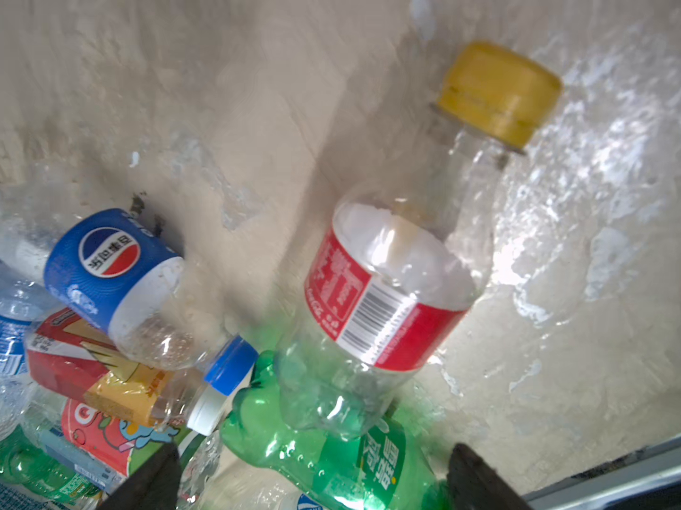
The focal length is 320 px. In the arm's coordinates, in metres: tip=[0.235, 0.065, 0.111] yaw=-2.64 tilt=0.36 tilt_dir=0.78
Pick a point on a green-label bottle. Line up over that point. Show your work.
Green-label bottle: pixel (370, 478)
Spot straight below the gripper: (347, 363)
Offset right in the picture: about 0.016 m
Offset up in the picture: about -0.082 m
Picture right, in the arm's axes = (cos(yaw), sin(yaw)) = (cos(-2.64), sin(-2.64)) = (-0.877, -0.481)
Picture up, in the arm's axes = (-sin(yaw), cos(yaw)) = (0.481, -0.877)
Move = offset right * picture right + offset up * picture up = 0.016 * (-0.877, -0.481) + (-0.082) * (0.481, -0.877) = (-0.053, 0.064) m
Goal = tip + move = (0.235, 0.065) + (-0.053, 0.064) = (0.182, 0.129) m
Length of the move = sqrt((-0.053)^2 + 0.064^2) = 0.083 m
Lined up before the move (within 0.02 m)? 0.083 >= 0.02, so no
